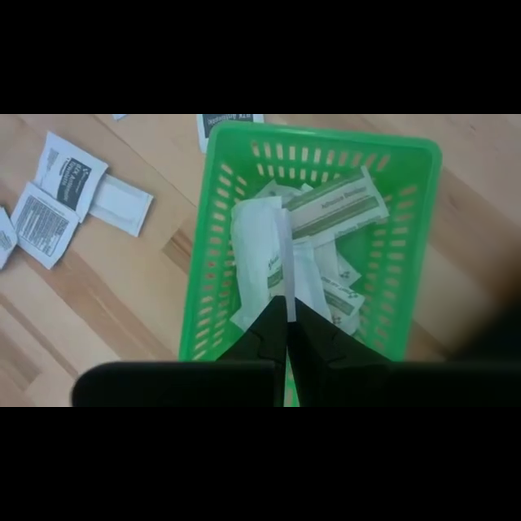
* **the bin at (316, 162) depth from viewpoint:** 0.152 m.
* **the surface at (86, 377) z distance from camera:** 0.036 m.
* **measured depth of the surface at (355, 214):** 0.158 m.
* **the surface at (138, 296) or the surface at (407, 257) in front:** The surface at (407, 257).
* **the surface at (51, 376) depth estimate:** 0.223 m.
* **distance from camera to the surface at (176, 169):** 0.197 m.
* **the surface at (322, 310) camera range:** 0.157 m.
